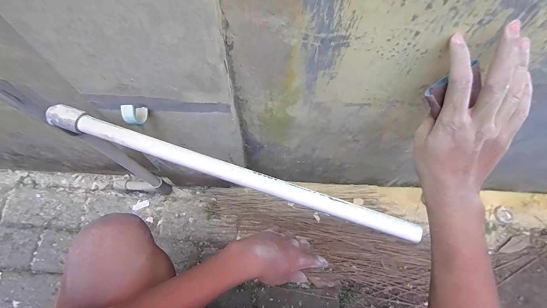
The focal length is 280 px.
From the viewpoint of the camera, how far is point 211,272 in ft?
1.16

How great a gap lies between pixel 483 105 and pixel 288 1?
216 millimetres

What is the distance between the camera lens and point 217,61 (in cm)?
30.1

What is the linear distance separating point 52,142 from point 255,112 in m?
0.45

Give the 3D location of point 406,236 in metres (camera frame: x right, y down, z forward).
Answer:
(0.157, 0.098, 0.328)

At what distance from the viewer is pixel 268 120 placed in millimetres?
467

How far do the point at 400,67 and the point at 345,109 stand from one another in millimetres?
108

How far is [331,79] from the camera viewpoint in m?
0.36

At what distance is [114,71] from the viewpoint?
1.056 feet

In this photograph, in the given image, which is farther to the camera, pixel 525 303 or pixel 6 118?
pixel 525 303

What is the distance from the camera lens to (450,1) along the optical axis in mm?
250

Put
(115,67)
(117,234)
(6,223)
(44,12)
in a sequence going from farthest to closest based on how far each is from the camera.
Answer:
(6,223) > (117,234) > (115,67) > (44,12)

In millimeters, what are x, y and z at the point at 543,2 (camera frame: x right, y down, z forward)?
(239, -133, 246)

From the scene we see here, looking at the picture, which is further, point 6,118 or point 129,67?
point 6,118

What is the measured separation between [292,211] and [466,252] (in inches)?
19.40

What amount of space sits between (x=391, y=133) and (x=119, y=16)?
0.43 m

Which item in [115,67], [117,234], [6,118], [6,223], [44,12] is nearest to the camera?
[44,12]

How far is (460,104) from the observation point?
0.925 feet

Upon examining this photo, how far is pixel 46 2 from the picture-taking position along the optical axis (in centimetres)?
23.9

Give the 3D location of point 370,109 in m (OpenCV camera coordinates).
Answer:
(0.148, -0.068, 0.423)

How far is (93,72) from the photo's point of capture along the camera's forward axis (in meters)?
0.32

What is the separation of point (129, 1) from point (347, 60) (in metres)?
0.23

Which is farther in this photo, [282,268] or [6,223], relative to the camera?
[6,223]
